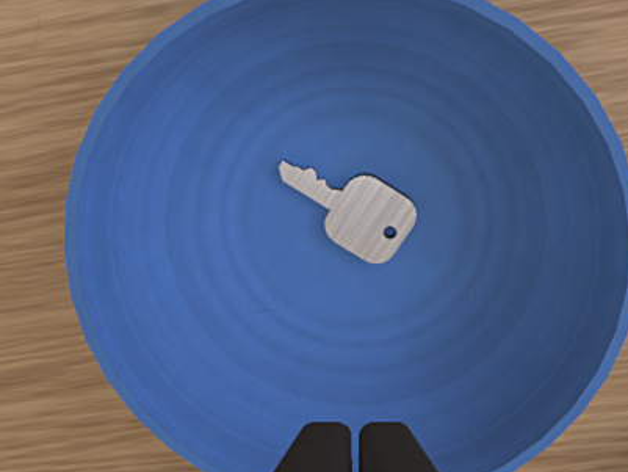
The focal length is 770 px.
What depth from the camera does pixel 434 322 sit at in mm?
232

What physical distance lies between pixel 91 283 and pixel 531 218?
0.119 meters

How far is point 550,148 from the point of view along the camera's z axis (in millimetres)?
196

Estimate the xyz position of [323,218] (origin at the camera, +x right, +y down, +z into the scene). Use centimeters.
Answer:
(0.3, -0.5, 22.7)

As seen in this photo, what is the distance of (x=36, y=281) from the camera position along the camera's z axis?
0.813 ft

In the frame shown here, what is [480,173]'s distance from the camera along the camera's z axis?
21.7 cm

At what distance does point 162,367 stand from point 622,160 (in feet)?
0.434

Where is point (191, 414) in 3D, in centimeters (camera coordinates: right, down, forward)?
(-3.4, 4.9, 21.9)

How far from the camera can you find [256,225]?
230 mm

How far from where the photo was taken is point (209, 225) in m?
0.227

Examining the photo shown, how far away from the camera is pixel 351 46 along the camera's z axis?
19.9 centimetres

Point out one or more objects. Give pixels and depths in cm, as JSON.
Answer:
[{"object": "key", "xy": [357, 210], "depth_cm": 22.1}, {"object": "bowl", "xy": [315, 322], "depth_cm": 23.7}]

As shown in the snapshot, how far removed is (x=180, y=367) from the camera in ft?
0.729
